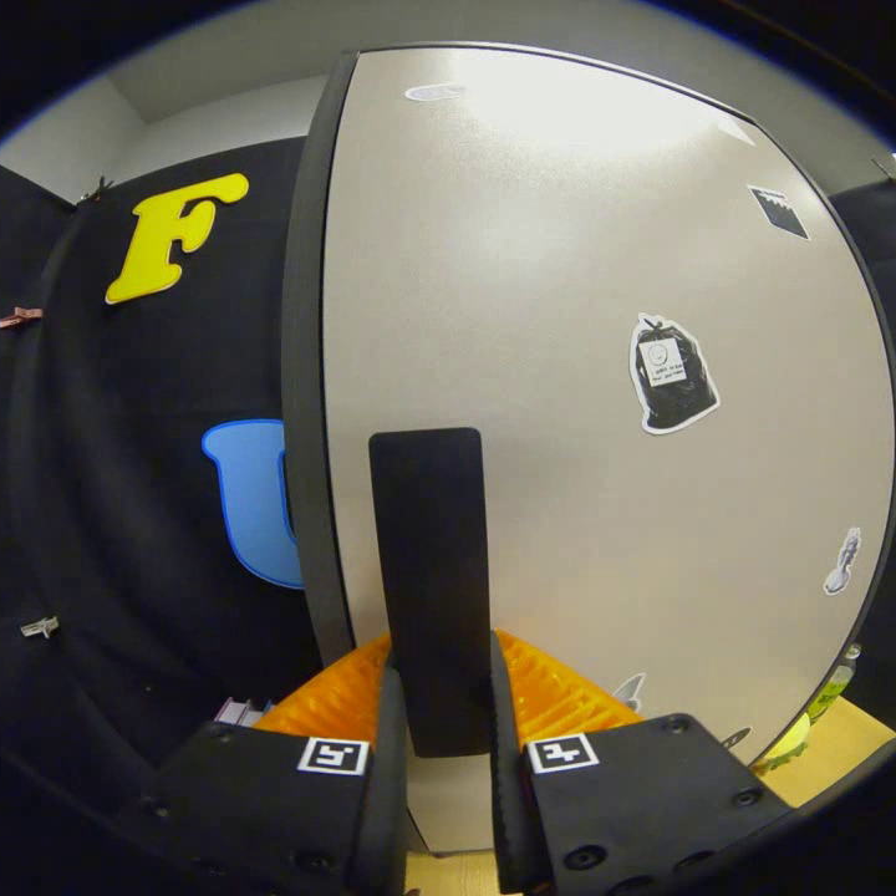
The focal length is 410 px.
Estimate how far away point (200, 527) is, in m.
0.514
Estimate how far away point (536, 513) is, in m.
0.138
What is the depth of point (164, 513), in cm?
50.4
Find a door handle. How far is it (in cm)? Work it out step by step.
Pixel: (428, 585)
Edges: (387, 597), (488, 590)
Size in pixels = sqrt((488 - 387)**2 + (597 - 590)**2) = 101 px
Real size ~ 2.7 cm
Distance from the camera = focal length * real size / size in pixels = 410 * 2.7 / 101 = 11.0 cm
